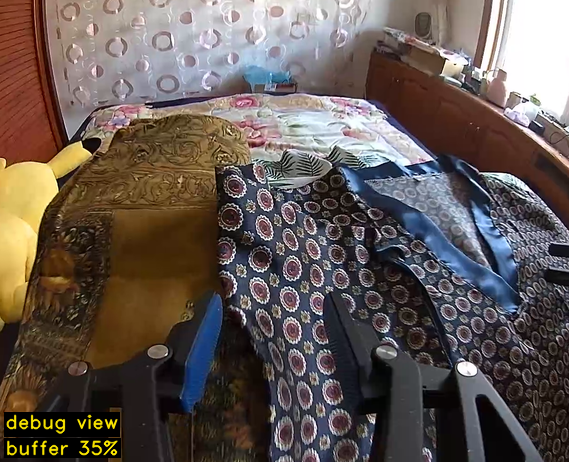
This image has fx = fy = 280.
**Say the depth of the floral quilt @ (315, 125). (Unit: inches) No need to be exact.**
42 inches

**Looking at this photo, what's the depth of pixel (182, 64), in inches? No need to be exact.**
59 inches

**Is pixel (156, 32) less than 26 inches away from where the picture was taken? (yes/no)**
no

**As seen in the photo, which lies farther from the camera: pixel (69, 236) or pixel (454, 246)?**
pixel (454, 246)

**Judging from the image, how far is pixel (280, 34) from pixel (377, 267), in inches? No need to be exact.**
76 inches

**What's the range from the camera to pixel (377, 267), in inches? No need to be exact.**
8 inches

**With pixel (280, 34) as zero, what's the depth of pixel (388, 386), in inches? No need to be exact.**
-59 inches

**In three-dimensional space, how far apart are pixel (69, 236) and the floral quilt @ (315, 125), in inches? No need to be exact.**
41 inches

